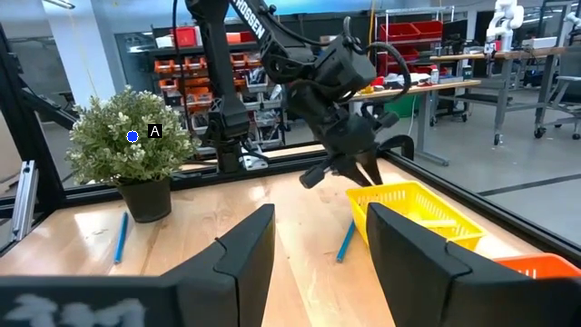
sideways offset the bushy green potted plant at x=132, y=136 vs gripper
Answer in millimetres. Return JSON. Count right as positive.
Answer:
{"right_mm": -253}
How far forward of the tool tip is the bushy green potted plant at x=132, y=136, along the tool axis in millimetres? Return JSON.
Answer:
{"result_mm": 328}
